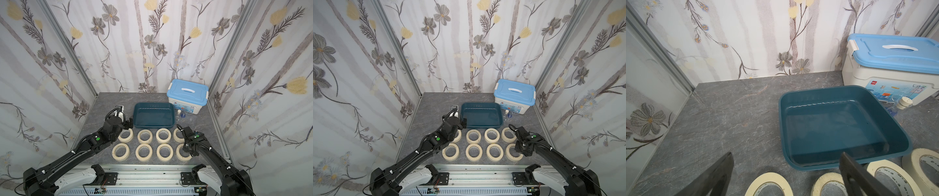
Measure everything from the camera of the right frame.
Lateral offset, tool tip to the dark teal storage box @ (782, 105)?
Left: 1.2 centimeters.
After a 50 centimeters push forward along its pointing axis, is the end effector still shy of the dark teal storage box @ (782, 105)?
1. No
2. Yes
1
